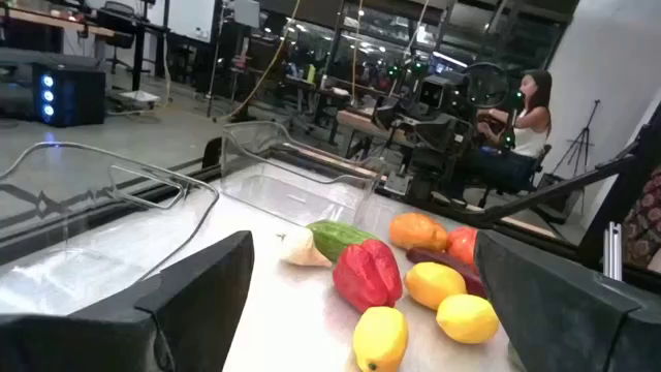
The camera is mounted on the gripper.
fingers-to-lemon @ column 467, row 318 vertical offset, gripper frame (cm; use signs: + is down)	19.0
finger alignment to the red pepper @ column 366, row 273 (cm; count right and down as positive)	(2.3, 14.9)
end effector tip to the green cucumber distance (cm)	33.5
